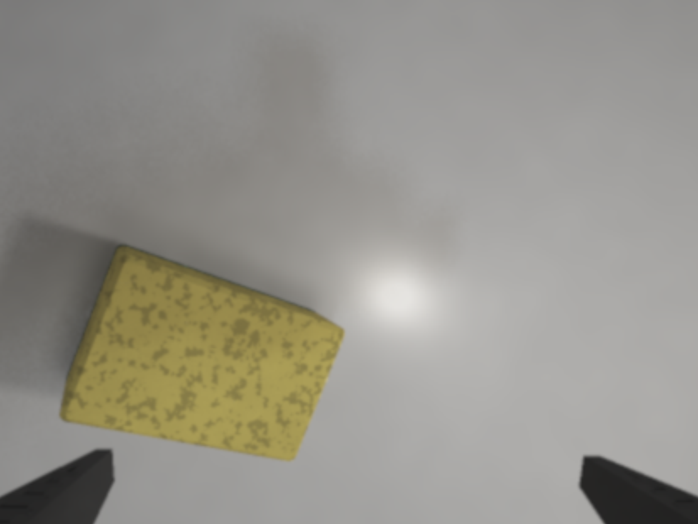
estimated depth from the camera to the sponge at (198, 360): 16.3 cm
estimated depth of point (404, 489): 26.6 cm
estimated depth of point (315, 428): 23.1 cm
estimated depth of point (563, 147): 28.2 cm
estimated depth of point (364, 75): 21.5 cm
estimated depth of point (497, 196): 26.4 cm
